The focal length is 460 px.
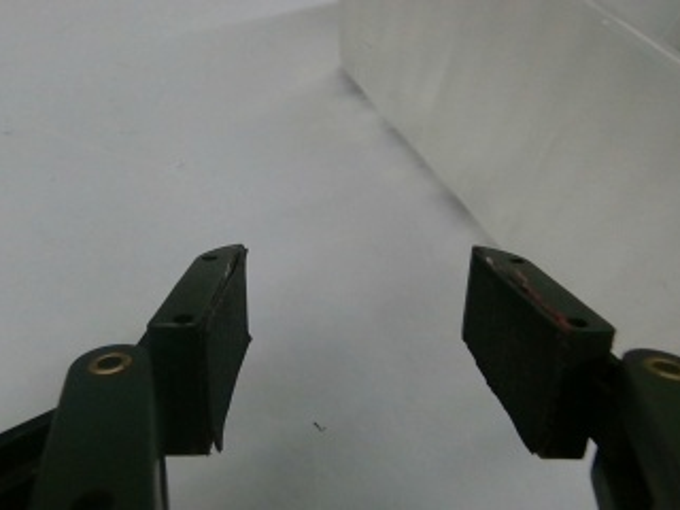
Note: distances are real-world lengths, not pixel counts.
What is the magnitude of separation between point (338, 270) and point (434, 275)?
3.6cm

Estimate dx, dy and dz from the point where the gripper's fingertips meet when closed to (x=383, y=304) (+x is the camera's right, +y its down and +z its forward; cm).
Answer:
(1.3, 1.1, 5.5)

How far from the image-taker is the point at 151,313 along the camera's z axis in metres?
0.16

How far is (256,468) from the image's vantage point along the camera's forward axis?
0.444ft

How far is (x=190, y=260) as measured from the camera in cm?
17.1

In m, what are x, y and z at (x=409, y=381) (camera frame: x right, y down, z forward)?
(0.023, 0.042, 0.154)

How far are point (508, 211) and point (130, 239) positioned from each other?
0.464 feet

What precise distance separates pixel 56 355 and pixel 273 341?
72mm

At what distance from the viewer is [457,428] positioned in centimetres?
14.8

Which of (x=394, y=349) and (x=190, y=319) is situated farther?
(x=394, y=349)

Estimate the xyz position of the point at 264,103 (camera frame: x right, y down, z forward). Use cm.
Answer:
(-3.7, -7.3, 22.1)

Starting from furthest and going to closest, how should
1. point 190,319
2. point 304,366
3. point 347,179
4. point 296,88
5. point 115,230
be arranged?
point 296,88, point 347,179, point 115,230, point 304,366, point 190,319

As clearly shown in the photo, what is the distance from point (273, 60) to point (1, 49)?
14.2cm

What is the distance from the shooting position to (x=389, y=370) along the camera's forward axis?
0.16 meters

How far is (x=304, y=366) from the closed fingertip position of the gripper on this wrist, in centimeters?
5.2

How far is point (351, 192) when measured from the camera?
7.69 inches

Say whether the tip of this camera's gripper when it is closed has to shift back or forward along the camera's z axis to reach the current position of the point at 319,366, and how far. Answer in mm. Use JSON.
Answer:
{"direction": "forward", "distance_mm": 40}

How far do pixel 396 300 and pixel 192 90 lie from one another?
5.68 inches

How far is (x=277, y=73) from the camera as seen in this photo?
233 mm

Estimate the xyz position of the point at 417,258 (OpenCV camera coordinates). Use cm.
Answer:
(3.0, 0.1, 18.1)

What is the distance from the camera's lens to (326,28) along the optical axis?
0.845 ft

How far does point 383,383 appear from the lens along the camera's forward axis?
15.3 centimetres

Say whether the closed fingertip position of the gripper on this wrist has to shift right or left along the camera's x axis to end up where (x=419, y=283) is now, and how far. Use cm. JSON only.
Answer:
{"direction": "right", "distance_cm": 2.7}

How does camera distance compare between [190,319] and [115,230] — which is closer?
[190,319]

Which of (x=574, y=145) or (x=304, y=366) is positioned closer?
(x=574, y=145)

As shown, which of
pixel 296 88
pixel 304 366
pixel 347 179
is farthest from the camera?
pixel 296 88

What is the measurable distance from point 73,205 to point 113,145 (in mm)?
35
